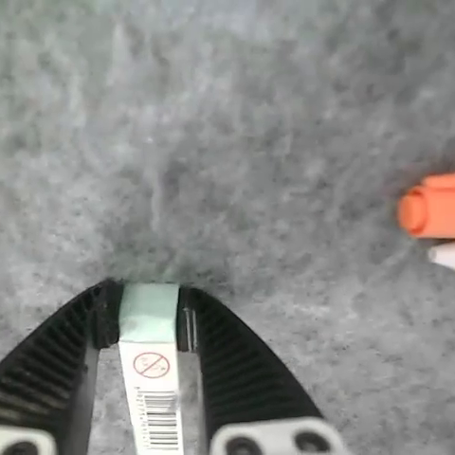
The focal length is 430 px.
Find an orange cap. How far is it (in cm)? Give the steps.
Location: (433, 208)
Edge pixels: (431, 175), (431, 238)
Size in pixels = 238 - 175 = 63 px
Actual size ≈ 1.4 cm
Distance = focal length × actual size / size in pixels = 430 × 1.4 / 63 = 9.6 cm
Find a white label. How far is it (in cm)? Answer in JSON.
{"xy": [152, 389], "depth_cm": 12.3}
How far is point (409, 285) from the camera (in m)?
0.115
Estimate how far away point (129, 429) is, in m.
0.157
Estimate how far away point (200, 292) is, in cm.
11.7
